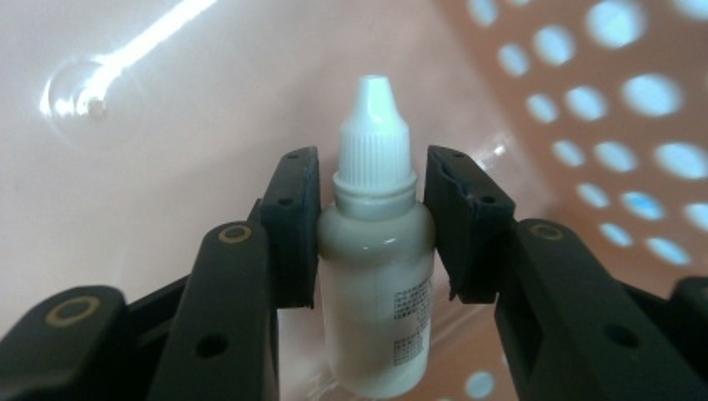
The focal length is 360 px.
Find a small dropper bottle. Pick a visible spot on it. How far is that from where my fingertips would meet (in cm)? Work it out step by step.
Where the fingertips would meet: at (370, 185), depth: about 10.8 cm
Small dropper bottle: at (376, 276), depth: about 9.1 cm
Forward = object depth - fingertip depth = 9.1 - 10.8 = -1.7 cm
Right of the fingertips: about 0.1 cm
Down from the fingertips: about 2.4 cm
Straight-line distance = sqrt(forward^2 + right^2 + down^2) = sqrt((-1.7)^2 + 0.1^2 + 2.4^2) = 2.9 cm
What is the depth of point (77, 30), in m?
0.100
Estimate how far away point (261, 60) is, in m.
0.106
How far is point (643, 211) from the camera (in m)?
0.089
